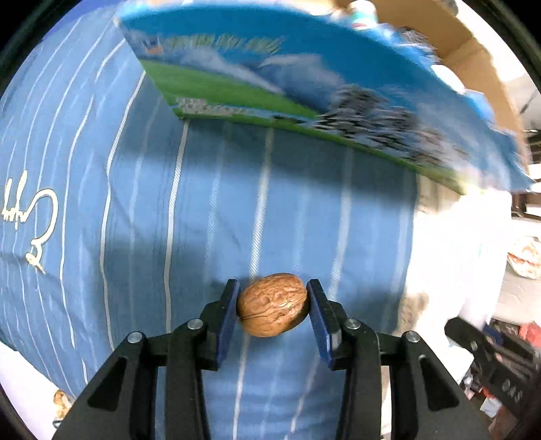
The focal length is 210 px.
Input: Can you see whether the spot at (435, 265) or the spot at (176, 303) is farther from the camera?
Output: the spot at (435, 265)
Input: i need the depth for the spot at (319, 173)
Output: ~148 mm
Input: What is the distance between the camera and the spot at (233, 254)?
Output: ~147 mm
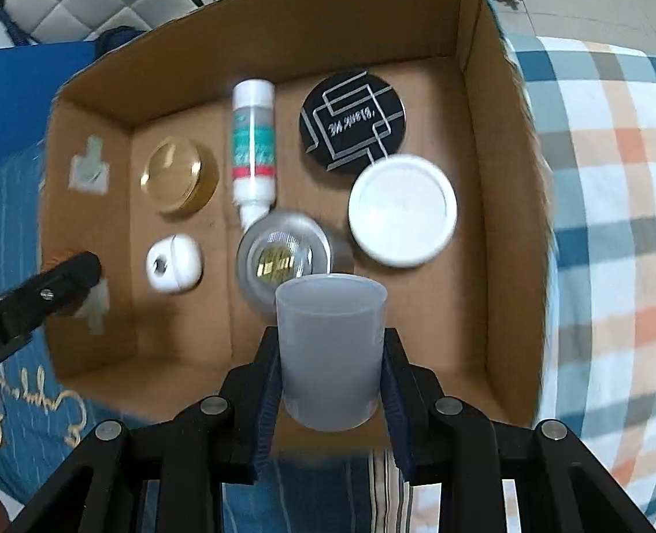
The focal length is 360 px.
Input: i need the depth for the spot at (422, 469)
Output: ~66 mm
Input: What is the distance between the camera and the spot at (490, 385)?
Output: ~211 mm
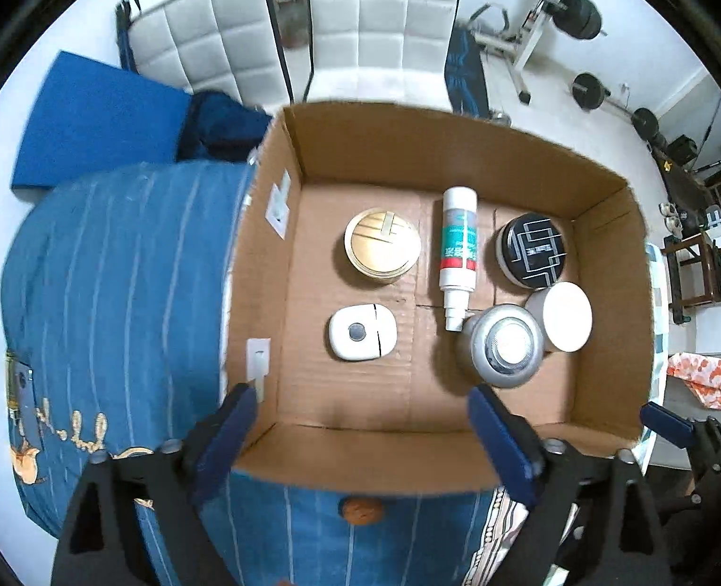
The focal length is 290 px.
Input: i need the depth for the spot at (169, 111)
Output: ~501 mm
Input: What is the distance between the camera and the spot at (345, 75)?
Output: ~717 mm
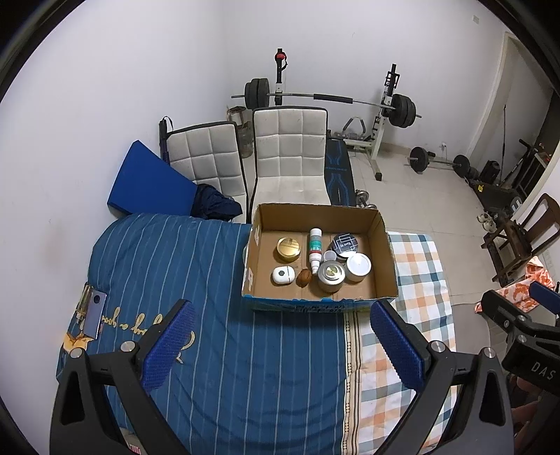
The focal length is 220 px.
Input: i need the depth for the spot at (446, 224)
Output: ~1603 mm
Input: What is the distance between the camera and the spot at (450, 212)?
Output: ~1691 mm
